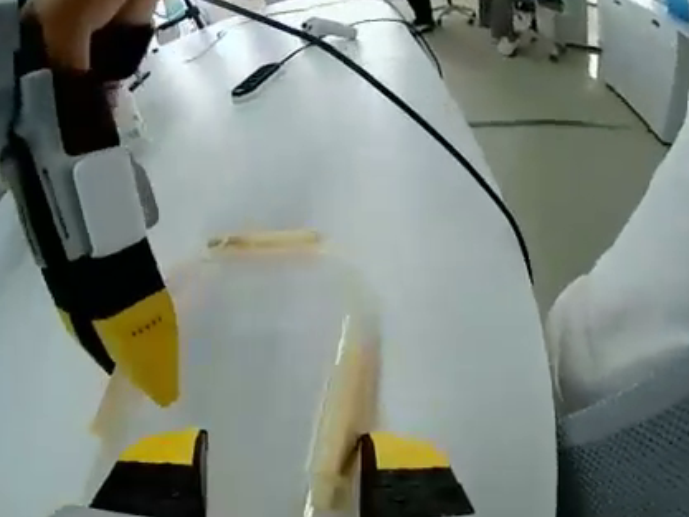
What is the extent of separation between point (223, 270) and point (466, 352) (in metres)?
0.194

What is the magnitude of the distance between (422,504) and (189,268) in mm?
271

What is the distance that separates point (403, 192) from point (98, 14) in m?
0.253

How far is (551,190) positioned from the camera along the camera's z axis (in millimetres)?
1304

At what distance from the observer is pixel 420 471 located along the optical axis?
0.260ft

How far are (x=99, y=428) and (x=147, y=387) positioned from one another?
15.9 centimetres

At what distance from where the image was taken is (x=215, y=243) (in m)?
0.292

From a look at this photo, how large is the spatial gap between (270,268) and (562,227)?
1.313 metres

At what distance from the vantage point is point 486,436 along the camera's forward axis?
162 millimetres

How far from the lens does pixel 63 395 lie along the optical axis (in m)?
0.215

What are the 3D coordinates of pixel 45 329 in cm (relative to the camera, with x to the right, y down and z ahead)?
(-32.1, 7.7, 27.2)

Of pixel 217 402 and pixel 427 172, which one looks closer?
pixel 217 402

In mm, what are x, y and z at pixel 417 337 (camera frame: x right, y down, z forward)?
(45, 48, 208)

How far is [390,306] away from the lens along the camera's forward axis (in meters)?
0.225

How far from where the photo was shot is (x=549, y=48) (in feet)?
7.464

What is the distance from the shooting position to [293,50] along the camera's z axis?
25.11 inches

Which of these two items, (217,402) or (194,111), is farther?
(194,111)

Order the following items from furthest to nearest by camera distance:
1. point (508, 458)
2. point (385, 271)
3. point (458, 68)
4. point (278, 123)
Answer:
point (458, 68) > point (278, 123) > point (385, 271) > point (508, 458)

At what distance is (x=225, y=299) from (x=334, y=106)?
0.291m

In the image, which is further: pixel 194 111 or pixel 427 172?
pixel 194 111

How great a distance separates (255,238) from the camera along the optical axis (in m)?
0.288

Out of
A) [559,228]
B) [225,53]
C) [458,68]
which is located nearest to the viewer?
[225,53]

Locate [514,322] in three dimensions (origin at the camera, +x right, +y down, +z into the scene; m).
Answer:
(0.109, 0.039, 0.200)
